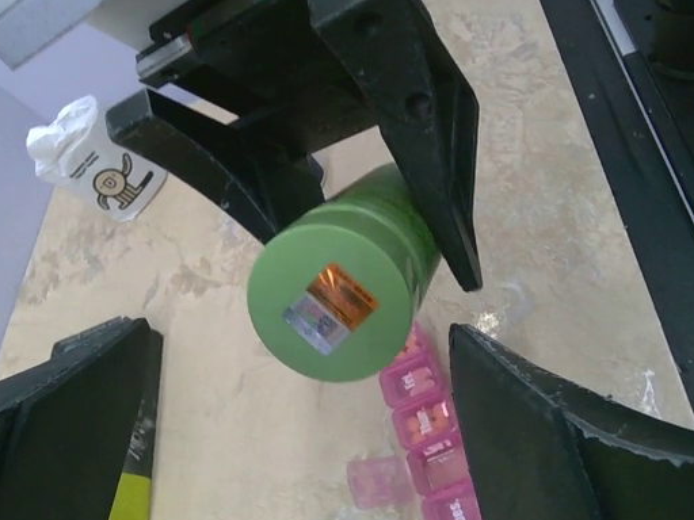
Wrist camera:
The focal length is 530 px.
Input: How much more depth does point x=659, y=65 have than point x=374, y=285? Reply in plain English.
Output: by 242 mm
